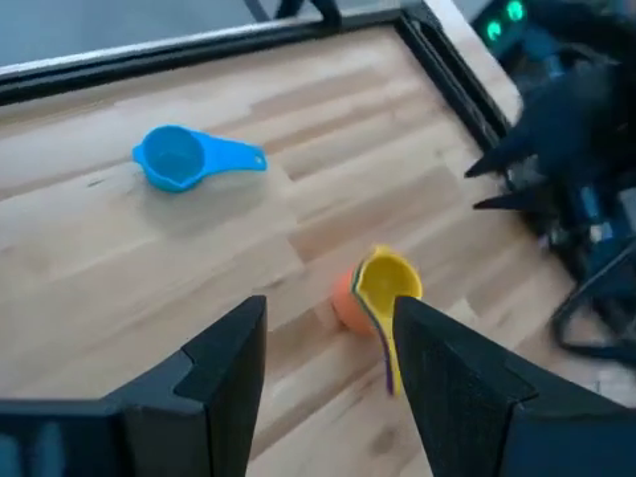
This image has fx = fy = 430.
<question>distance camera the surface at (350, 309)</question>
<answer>It's about 17.2 inches away.</answer>
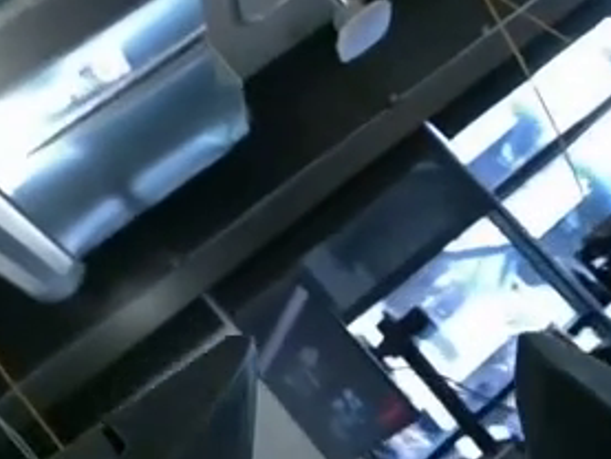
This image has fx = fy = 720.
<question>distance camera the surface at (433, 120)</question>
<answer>It's about 164.2 inches away.</answer>
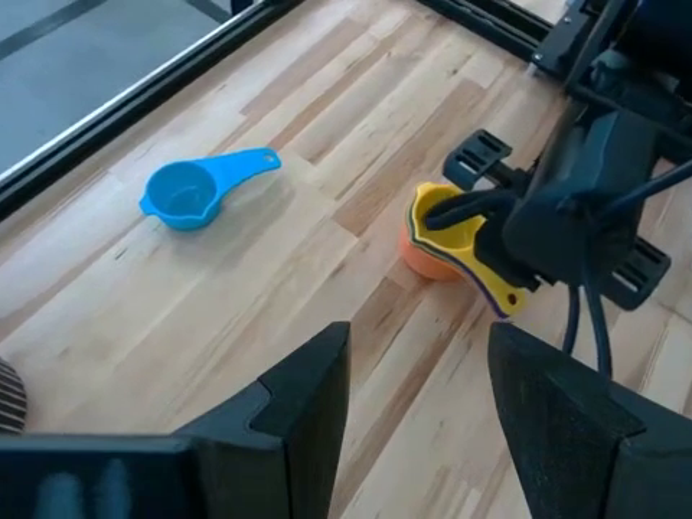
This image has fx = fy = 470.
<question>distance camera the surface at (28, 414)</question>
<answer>It's about 15.2 inches away.</answer>
